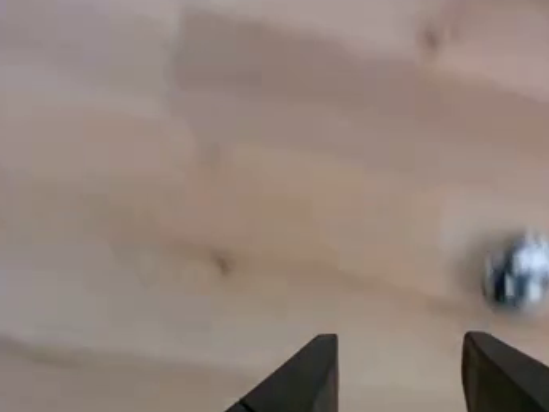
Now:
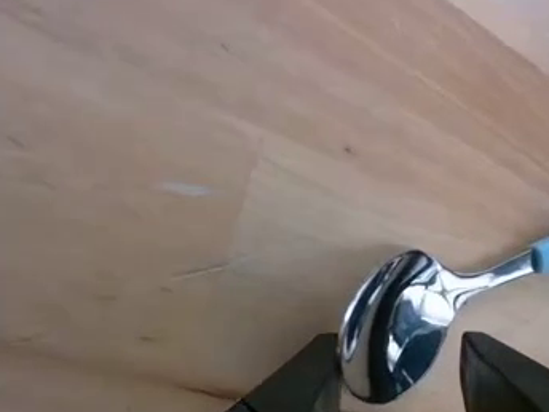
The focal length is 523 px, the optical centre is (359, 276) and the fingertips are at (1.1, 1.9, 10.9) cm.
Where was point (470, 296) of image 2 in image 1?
out of view
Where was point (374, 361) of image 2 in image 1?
[502, 291]
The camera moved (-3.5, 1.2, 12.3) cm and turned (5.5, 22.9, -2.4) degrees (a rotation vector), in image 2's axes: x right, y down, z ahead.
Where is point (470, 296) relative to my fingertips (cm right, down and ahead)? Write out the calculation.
Match in image 1: out of view, so can't triangulate
Depth by eye ≈ 14.1 cm
Right of the camera = (x - centre x) * depth / focal length = (470 - 359) * 14.1 / 523 = 3.0 cm
Down from the camera = (y - centre y) * depth / focal length = (296 - 276) * 14.1 / 523 = 0.5 cm
From the fingertips = (right, down, depth) - fingertips = (3.0, 0.5, 14.1) - (1.1, 1.9, 10.9) = (1.9, -1.4, 3.2) cm
Between the fingers? no
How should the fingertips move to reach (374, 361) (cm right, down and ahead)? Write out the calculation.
Match in image 1: (502, 291)
Lens distortion: small
Without the rotation = (502, 291) rotated by (-5.5, -22.9, 2.4) degrees = (288, 343)
Parallax in x = 288 - 374 = -86 px
Pixels from centre = 288 - 359 = -71 px
Depth = (focal length * move right - pixels from centre * move ahead) / parallax = (523 * (-3.5) - (-71) * 12.3) / (-86) = (-1830.5 - (-873.3)) / (-86) = -957.2 / (-86) = 11.1 cm
Right of the camera = (x - centre x) * depth / focal length = (374 - 359) * 11.1 / 523 = 0.3 cm
Down from the camera = (y - centre y) * depth / focal length = (361 - 276) * 11.1 / 523 = 1.8 cm
From the fingertips = (right, down, depth) - fingertips = (0.3, 1.8, 11.1) - (1.1, 1.9, 10.9) = (-0.8, -0.1, 0.2) cm
Between the fingers? yes
